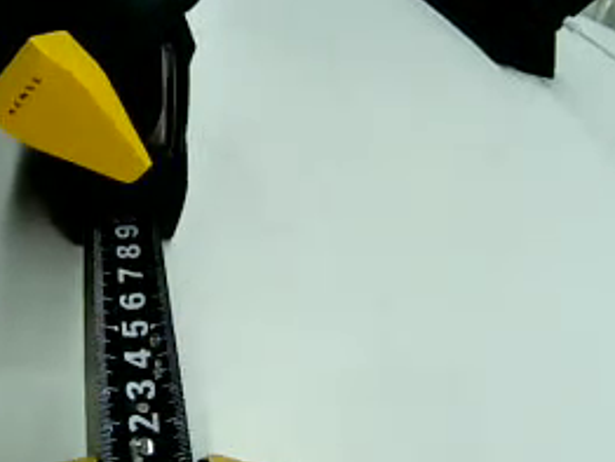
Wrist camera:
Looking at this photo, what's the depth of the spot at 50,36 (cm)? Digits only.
11.5
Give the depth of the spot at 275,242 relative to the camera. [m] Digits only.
0.194
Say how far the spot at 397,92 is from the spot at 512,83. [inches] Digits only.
5.5
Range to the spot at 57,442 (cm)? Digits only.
12.0
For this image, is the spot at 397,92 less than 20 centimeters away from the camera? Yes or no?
No.
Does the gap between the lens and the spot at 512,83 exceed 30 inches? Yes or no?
No.
